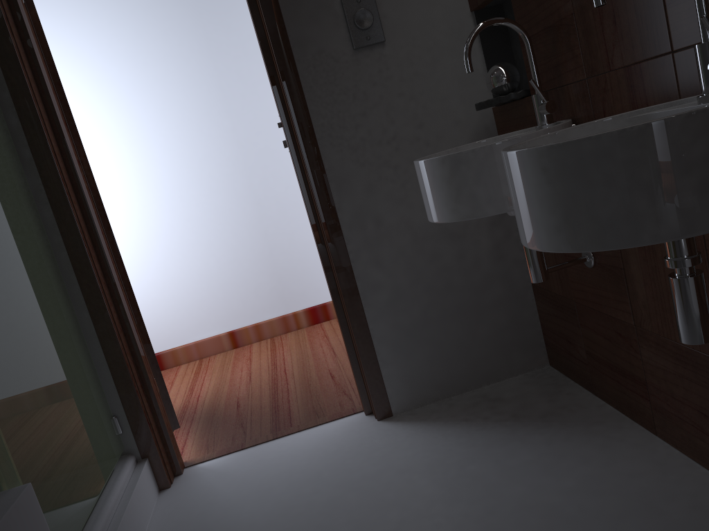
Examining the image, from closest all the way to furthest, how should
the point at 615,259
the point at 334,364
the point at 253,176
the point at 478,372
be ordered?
the point at 615,259 < the point at 478,372 < the point at 334,364 < the point at 253,176

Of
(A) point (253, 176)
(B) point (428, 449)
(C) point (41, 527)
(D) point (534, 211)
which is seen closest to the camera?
(D) point (534, 211)

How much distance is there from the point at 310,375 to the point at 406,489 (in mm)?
1191

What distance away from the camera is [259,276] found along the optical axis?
364 centimetres

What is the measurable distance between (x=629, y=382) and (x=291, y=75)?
4.50 ft

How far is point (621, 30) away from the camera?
1289 millimetres

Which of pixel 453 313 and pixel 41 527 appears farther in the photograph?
pixel 453 313

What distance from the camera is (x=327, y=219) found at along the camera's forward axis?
2058mm

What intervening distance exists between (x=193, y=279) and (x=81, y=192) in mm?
1614

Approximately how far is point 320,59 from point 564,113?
2.63ft

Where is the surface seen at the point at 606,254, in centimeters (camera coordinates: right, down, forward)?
(66, -3, 161)

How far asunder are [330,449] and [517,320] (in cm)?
80

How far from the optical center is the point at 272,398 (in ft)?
8.79

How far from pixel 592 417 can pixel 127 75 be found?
9.58ft

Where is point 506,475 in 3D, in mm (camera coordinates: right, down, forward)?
(408, 564, 1649)

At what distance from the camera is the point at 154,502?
2026 millimetres

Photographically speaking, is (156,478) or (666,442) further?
(156,478)

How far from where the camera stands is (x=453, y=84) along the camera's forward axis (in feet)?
6.75

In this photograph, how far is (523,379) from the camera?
7.21 feet

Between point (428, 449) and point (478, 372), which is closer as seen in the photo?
point (428, 449)

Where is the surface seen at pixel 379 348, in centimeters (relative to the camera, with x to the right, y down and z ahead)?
(9, 29, 215)

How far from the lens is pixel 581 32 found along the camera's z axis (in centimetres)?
143

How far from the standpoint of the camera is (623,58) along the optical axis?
4.30 ft
